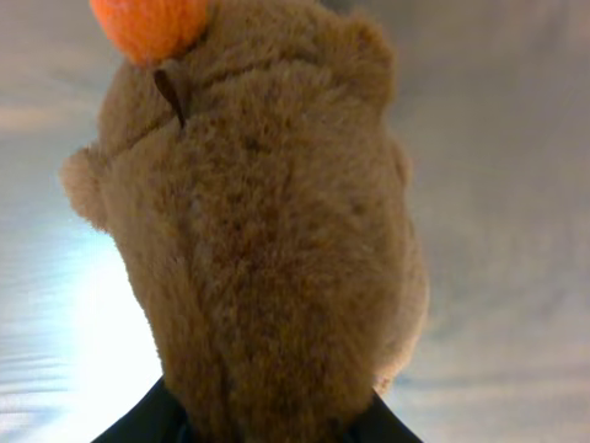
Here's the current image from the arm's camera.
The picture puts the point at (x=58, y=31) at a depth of 0.192 meters.
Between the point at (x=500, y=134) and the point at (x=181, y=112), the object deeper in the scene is the point at (x=500, y=134).
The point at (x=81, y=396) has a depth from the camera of 0.258 meters.
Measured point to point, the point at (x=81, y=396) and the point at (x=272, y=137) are 0.271 meters apart.
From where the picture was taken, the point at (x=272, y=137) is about 0.069 meters away.
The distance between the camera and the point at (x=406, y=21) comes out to 0.217 meters.
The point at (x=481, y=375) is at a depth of 0.298 meters.
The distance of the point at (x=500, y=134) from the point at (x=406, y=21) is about 0.087 meters.
